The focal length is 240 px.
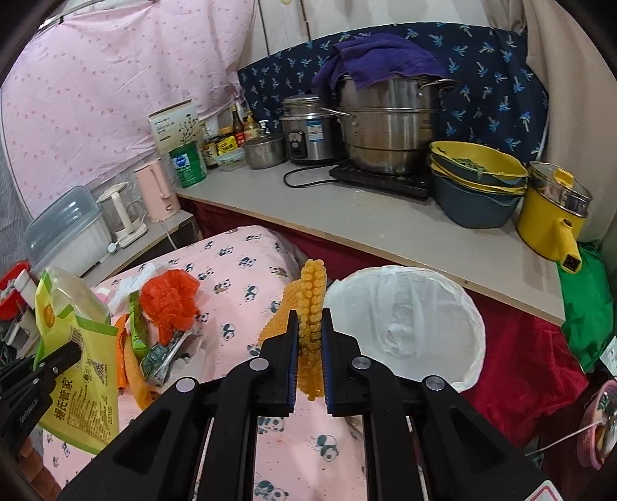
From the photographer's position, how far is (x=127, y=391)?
10.33 inches

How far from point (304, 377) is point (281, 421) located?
0.578 feet

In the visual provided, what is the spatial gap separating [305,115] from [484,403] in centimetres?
108.1

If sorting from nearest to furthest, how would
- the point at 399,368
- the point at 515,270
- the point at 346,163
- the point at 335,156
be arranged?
the point at 515,270 → the point at 399,368 → the point at 346,163 → the point at 335,156

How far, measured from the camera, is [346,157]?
2.695 ft

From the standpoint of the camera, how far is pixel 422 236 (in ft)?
1.378

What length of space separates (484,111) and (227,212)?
93.6 centimetres

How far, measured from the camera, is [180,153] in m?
0.822

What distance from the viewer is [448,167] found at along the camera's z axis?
38.1cm

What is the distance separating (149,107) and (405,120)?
1.066 meters

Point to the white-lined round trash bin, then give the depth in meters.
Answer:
(405, 328), 0.436 meters

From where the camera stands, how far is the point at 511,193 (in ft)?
1.048

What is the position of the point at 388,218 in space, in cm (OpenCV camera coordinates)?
(16.7, -8.7, 48.5)

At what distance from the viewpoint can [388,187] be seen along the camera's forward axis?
0.549 meters

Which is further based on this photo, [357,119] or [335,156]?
[335,156]

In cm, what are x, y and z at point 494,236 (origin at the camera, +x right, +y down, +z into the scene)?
(38.6, -4.8, 39.1)

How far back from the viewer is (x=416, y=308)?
399mm

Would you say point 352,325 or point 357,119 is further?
point 357,119
